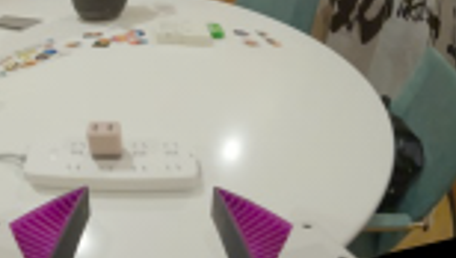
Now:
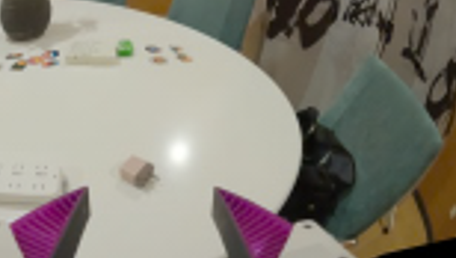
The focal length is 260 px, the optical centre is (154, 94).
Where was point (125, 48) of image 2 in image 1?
[215, 30]
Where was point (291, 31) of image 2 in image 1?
[352, 25]
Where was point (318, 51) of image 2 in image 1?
[374, 47]
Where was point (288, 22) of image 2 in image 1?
[349, 16]
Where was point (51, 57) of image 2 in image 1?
[137, 36]
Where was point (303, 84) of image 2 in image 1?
hidden
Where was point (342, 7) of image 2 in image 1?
[395, 3]
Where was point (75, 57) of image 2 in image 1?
[167, 35]
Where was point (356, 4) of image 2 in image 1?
[408, 0]
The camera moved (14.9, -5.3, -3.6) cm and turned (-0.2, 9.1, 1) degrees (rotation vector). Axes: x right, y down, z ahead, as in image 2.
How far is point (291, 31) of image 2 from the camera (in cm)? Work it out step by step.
Match in image 1: (352, 25)
Lens distortion: too large to triangulate
Estimated depth ~ 134.8 cm
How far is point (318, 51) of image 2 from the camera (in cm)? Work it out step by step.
Match in image 1: (374, 47)
Lens distortion: too large to triangulate
Estimated depth ~ 139.8 cm
